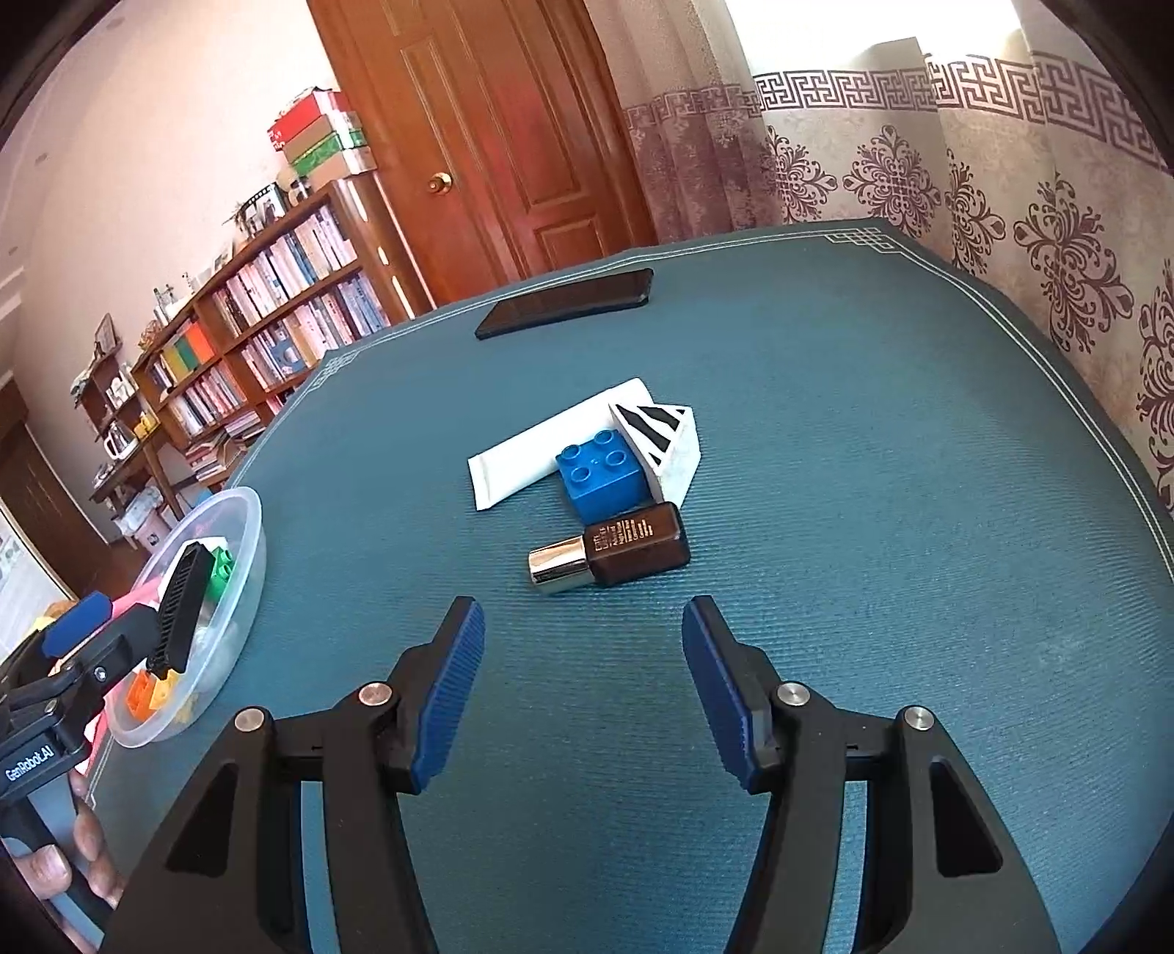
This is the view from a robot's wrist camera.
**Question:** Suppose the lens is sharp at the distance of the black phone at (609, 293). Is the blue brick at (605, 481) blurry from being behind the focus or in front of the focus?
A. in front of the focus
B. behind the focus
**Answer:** A

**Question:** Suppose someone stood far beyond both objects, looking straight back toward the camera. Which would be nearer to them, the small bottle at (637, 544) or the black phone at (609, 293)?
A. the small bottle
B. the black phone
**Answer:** B

